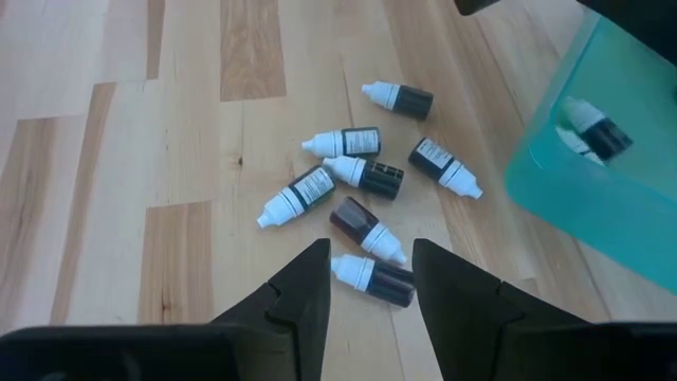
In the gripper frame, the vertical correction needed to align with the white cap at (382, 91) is 38 mm up.
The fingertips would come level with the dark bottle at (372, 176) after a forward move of 96 mm.
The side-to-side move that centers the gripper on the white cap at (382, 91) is 18 mm right.
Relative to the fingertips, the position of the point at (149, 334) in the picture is lower.
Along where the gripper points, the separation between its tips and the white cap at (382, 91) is 143 mm.
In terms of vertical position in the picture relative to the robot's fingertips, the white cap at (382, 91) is further up.
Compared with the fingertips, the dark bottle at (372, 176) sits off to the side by 9 mm right.
